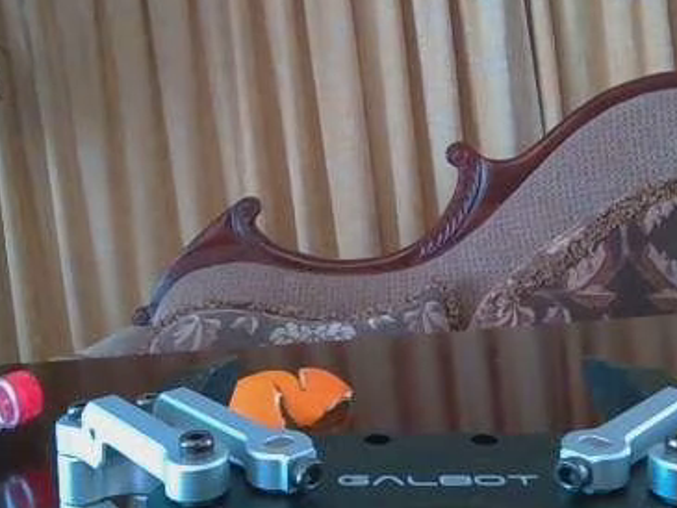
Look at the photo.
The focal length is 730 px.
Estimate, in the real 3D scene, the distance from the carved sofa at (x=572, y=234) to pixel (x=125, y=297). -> Between the carved sofa at (x=572, y=234) and pixel (x=125, y=297), the distance is 65.5 inches.
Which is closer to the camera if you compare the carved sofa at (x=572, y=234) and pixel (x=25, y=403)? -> Comparing the carved sofa at (x=572, y=234) with pixel (x=25, y=403), the nearer to the camera is pixel (x=25, y=403).
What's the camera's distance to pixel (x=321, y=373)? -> In this image, the depth of pixel (x=321, y=373) is roughly 18.9 inches.
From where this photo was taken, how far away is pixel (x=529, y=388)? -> The camera sees pixel (x=529, y=388) at a depth of 18.2 inches.
